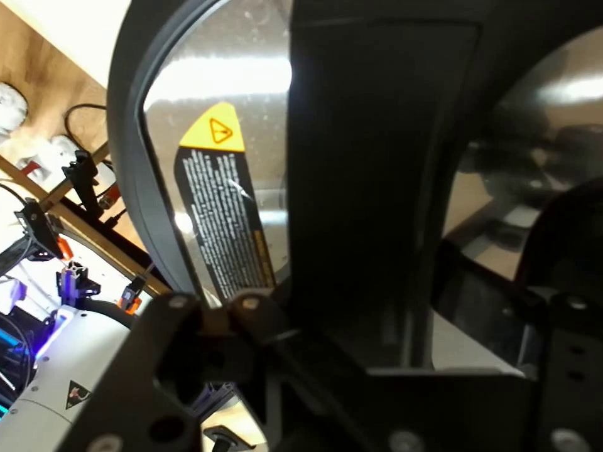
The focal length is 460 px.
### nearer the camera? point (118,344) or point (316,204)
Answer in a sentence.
Looking at point (118,344) and point (316,204), what sits nearer the lens is point (316,204).

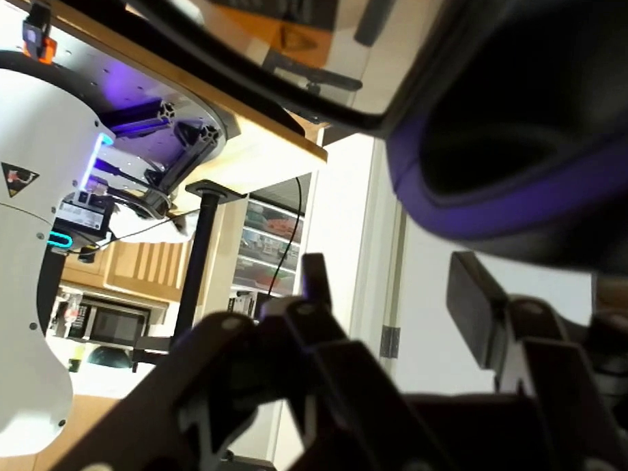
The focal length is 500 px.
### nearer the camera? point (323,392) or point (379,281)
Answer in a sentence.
Looking at point (323,392) and point (379,281), what sits nearer the lens is point (323,392).

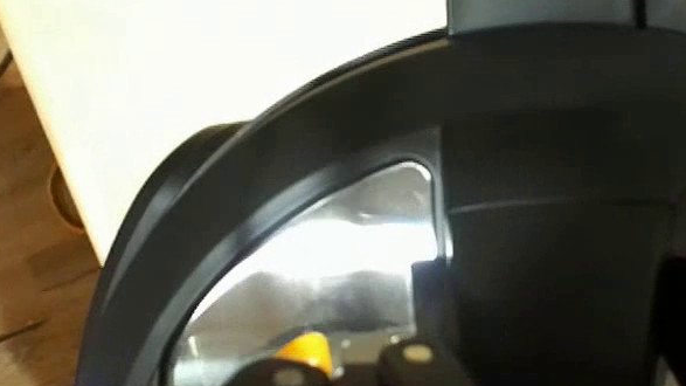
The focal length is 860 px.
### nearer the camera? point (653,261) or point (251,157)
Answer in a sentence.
Looking at point (653,261) and point (251,157), what sits nearer the lens is point (653,261).

